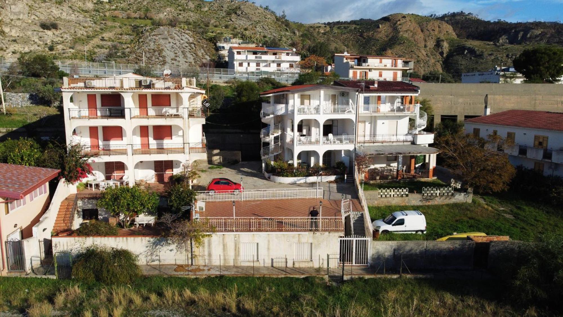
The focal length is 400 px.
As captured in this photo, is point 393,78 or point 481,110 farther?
point 393,78

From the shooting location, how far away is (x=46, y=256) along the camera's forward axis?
61.1 ft

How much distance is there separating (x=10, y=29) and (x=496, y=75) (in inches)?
3378

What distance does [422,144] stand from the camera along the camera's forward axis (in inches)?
1254

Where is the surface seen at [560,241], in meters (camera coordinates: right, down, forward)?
(11.25, 3.34, 15.93)

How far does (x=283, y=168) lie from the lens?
2817 centimetres

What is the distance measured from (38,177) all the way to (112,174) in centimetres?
642

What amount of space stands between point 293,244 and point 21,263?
39.6 feet

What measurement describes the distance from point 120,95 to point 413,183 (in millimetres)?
21428

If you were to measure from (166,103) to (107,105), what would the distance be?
3801 mm

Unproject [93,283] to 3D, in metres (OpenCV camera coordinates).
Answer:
(-7.95, 5.27, 16.67)

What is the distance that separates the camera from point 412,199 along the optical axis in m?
25.4

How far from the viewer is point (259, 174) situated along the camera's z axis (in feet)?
99.2

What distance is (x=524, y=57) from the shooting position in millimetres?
61656

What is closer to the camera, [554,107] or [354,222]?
[354,222]

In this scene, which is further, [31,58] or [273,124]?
[31,58]

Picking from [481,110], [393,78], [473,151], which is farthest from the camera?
[393,78]

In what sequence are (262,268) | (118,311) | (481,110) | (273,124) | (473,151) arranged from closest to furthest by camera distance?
(118,311), (262,268), (473,151), (273,124), (481,110)

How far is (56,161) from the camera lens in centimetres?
2305

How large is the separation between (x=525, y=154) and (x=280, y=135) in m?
19.4

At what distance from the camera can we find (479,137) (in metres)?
30.5

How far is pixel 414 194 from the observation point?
25562 mm

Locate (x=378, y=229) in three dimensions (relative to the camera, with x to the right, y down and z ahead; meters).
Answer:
(5.25, 3.84, 21.41)
